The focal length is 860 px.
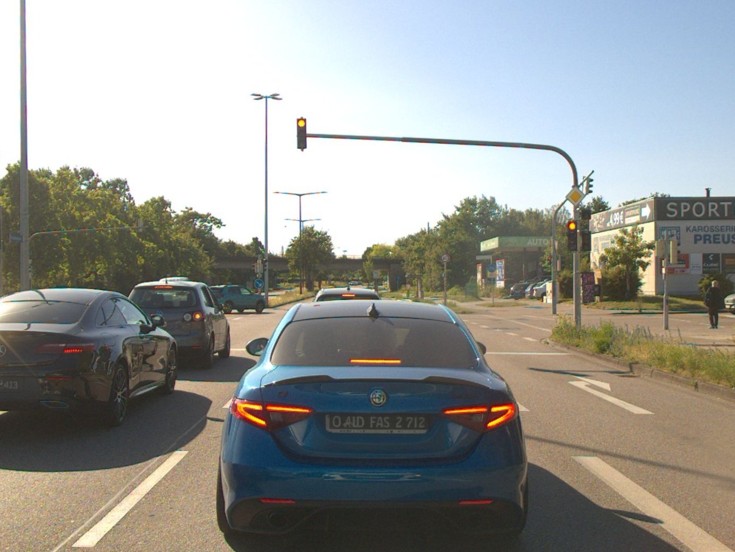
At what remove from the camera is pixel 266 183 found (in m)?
61.4

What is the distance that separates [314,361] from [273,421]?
43 cm

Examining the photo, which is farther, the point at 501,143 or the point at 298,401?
the point at 501,143

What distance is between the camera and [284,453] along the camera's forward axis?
4545 mm

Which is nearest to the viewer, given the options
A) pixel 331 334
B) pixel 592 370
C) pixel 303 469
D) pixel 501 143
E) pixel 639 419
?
pixel 303 469

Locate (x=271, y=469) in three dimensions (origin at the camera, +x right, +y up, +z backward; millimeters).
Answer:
(-497, -949, -4454)

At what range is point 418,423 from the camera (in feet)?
15.1

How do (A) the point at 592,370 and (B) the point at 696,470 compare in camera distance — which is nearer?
(B) the point at 696,470

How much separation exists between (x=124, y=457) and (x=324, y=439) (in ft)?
12.5

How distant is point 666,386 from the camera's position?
1421 cm

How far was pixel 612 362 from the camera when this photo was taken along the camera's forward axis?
60.5 feet

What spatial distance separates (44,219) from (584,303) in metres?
43.5

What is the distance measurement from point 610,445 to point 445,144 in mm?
17094

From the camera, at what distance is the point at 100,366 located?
8.81 m

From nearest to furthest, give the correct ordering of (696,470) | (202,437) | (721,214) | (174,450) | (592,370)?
1. (696,470)
2. (174,450)
3. (202,437)
4. (592,370)
5. (721,214)

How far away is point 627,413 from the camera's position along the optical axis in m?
11.0

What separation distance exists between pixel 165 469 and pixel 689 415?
6.80m

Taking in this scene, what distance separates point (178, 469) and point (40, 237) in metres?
68.6

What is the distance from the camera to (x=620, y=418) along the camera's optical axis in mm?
10533

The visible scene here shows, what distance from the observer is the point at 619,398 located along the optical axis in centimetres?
1244

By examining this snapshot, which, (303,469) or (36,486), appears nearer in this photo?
(303,469)

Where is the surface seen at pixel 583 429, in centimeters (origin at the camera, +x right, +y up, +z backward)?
(246, -166, -980)

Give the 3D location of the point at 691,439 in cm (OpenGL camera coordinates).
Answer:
(341, -164, -906)
